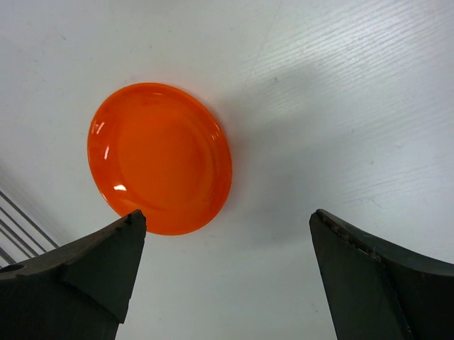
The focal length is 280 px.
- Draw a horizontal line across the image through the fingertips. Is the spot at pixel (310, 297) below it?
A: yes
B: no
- A
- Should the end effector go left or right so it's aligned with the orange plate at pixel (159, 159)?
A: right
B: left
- B
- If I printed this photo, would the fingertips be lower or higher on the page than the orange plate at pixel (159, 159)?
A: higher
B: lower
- B
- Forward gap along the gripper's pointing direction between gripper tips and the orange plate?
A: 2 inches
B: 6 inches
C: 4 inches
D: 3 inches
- C
